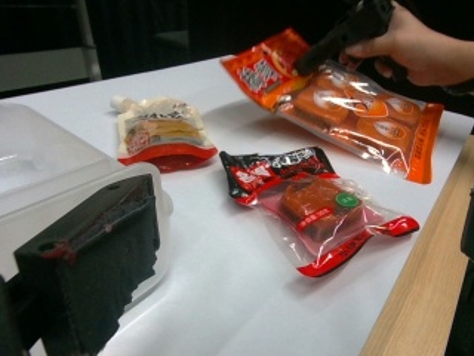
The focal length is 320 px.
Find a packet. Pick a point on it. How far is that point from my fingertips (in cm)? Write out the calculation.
Where the fingertips would meet: at (307, 199), depth ~ 11.4 cm
Packet: at (165, 141), depth ~ 30.3 cm
Forward = object depth - fingertip depth = 30.3 - 11.4 = 18.9 cm
Right of the fingertips ~ -11.8 cm
Down from the fingertips ~ -4.2 cm
Total distance = sqrt(forward**2 + right**2 + down**2) = sqrt(18.9**2 + (-11.8)**2 + (-4.2)**2) = 22.7 cm
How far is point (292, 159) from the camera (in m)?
0.310
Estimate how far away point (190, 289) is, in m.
0.194
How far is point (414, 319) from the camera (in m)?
0.209
